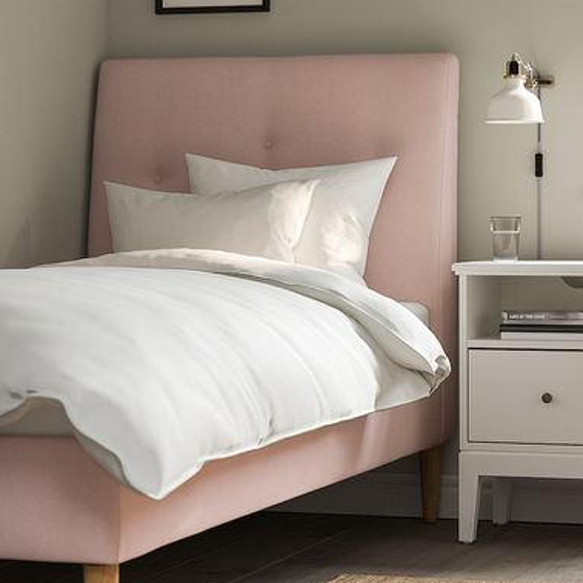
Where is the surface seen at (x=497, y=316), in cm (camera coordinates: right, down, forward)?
(57, 7, 452)

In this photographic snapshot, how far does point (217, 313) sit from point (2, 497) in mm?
577

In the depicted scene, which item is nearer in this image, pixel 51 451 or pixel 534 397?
pixel 51 451

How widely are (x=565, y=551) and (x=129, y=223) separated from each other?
141 cm

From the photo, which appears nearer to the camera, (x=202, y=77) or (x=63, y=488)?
(x=63, y=488)

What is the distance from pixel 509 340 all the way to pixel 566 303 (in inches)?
15.3

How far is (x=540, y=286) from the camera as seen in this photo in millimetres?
4506

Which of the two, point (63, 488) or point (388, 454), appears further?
point (388, 454)

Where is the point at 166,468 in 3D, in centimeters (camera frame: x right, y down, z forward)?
(-19, 28, 262)

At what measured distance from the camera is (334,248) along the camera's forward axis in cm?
426

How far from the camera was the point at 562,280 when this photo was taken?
4.49 m

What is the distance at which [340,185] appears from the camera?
14.2 feet

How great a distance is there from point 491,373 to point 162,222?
93cm

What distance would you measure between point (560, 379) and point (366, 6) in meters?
1.26

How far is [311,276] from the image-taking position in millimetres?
3620

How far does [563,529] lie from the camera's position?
4.37m

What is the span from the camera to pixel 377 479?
466 centimetres

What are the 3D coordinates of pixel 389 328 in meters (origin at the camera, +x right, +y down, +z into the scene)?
(0.22, 0.08, 3.65)

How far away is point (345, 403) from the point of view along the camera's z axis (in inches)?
134

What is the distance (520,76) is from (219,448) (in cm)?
181

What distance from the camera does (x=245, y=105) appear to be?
458cm
